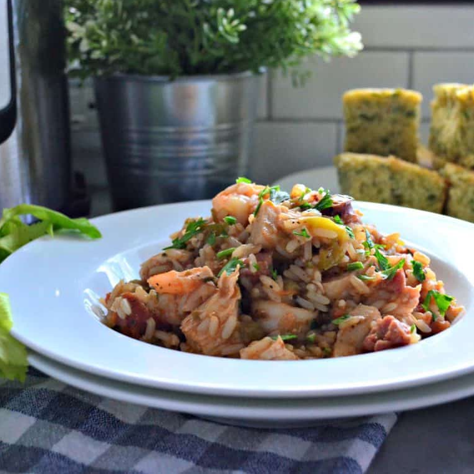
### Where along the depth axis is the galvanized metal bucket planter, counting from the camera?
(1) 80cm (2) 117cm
1

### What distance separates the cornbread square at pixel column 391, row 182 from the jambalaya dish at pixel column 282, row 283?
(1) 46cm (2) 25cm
2

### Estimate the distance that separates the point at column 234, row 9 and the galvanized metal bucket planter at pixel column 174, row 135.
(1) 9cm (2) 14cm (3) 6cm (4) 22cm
1

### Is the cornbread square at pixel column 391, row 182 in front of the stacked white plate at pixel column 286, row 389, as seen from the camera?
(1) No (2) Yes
1

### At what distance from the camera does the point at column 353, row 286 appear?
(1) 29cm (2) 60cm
2

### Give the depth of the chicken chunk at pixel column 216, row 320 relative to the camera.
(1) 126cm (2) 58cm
2

